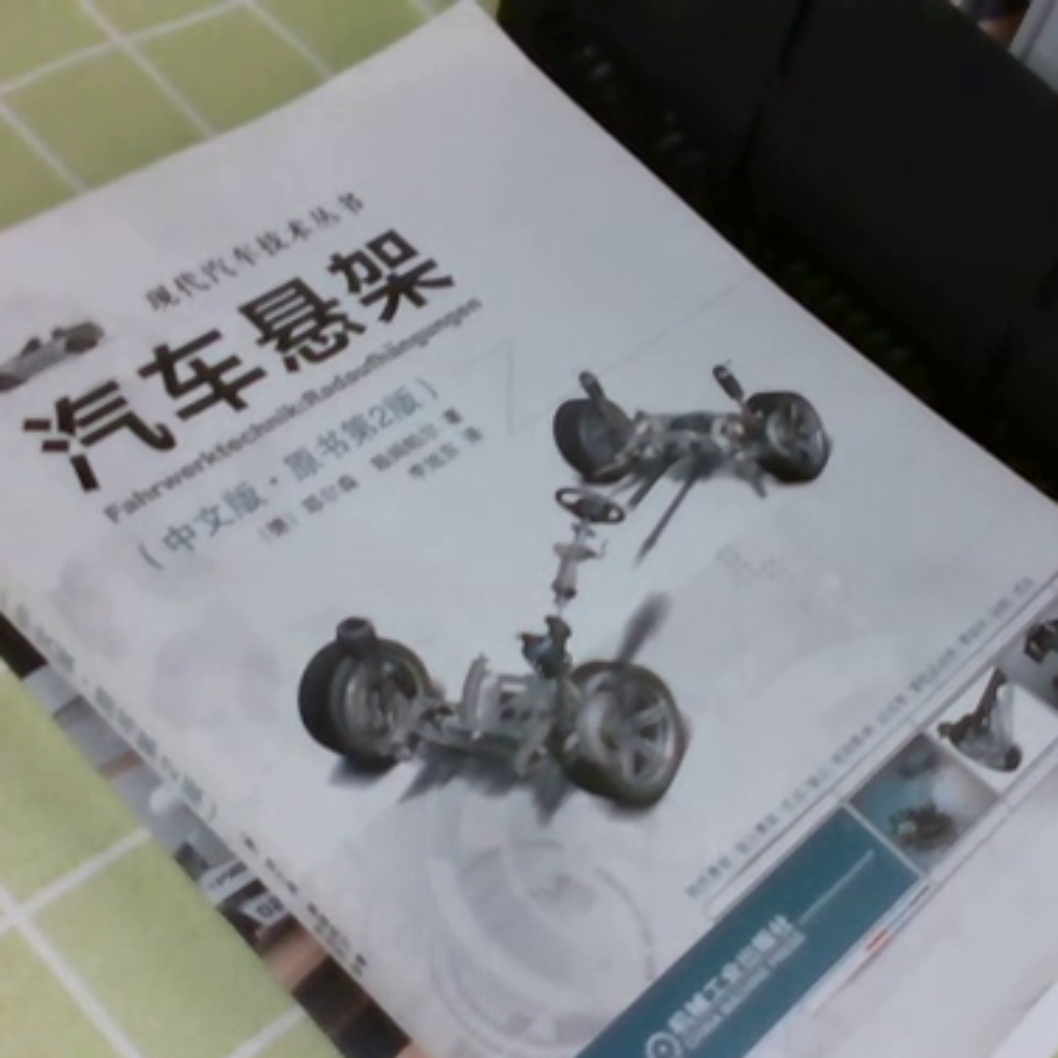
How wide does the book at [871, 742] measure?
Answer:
About 26.4 cm
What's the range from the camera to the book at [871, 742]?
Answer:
About 34.4 cm
